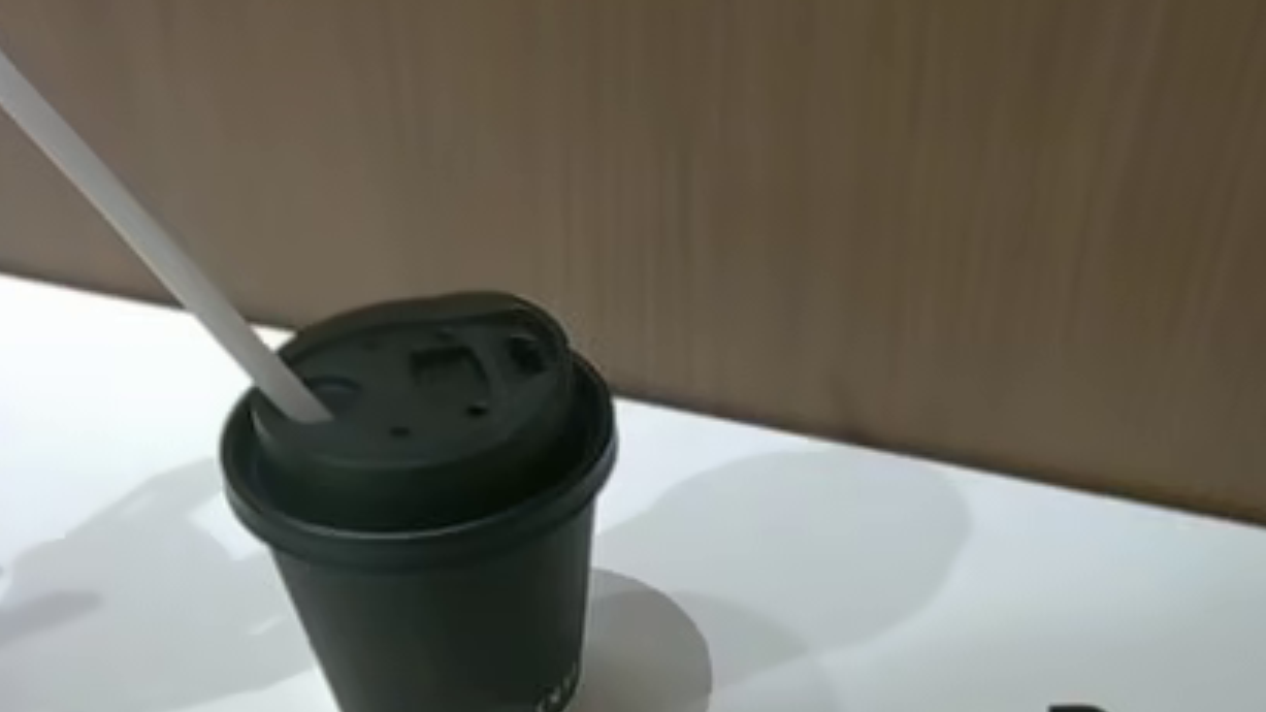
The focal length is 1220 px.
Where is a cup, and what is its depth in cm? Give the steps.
Position in the image: (437, 589)
Edge pixels: (291, 601), (613, 428)
Apparent size = sqrt((613 - 291)^2 + (601 - 428)^2) = 366 px
Real size: about 8.1 cm
Distance from the camera = focal length * real size / apparent size = 1220 * 8.1 / 366 = 27.0 cm
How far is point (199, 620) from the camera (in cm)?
37.3
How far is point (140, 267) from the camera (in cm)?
51.4
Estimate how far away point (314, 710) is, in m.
0.35
